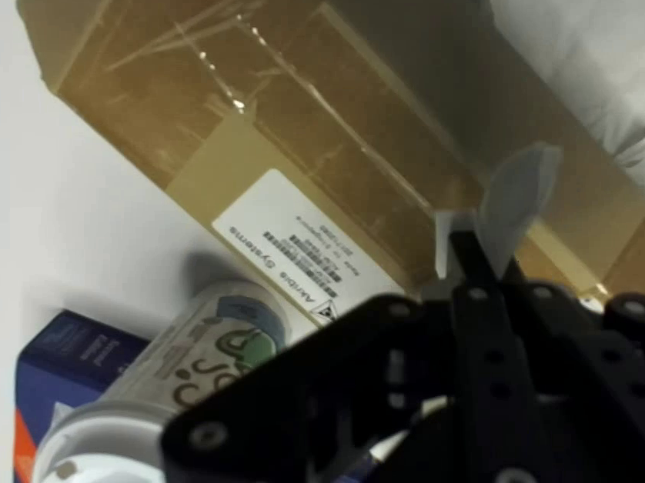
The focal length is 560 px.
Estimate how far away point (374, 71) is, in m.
0.177
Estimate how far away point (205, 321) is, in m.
0.269
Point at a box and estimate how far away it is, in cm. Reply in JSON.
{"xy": [259, 53], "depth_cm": 18.3}
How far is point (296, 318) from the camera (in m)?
0.315
